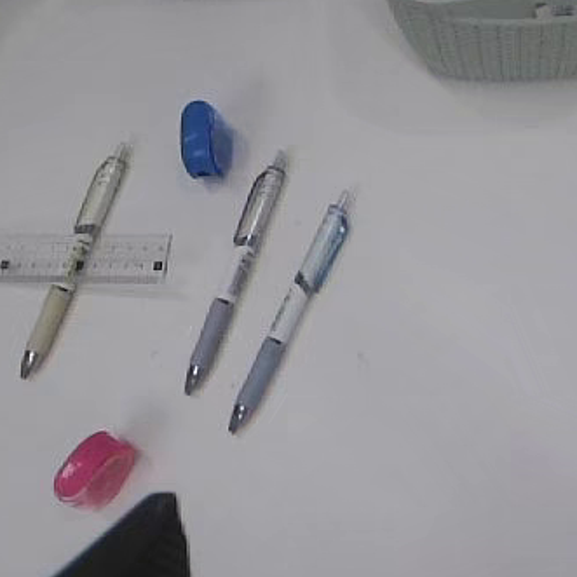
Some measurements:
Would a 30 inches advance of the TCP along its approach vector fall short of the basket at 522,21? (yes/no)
no

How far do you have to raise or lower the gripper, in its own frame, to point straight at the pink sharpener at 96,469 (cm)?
Shift 17.3 centimeters down.

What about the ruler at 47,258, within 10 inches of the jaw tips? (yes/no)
no

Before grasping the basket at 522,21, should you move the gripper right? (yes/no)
yes

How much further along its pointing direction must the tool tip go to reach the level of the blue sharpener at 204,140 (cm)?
38.3 centimeters ahead.

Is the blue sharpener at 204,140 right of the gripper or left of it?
I'd say left.

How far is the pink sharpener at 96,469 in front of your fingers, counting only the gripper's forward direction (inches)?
10.9 inches.

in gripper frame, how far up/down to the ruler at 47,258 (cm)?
Move the gripper 9.5 centimeters down.

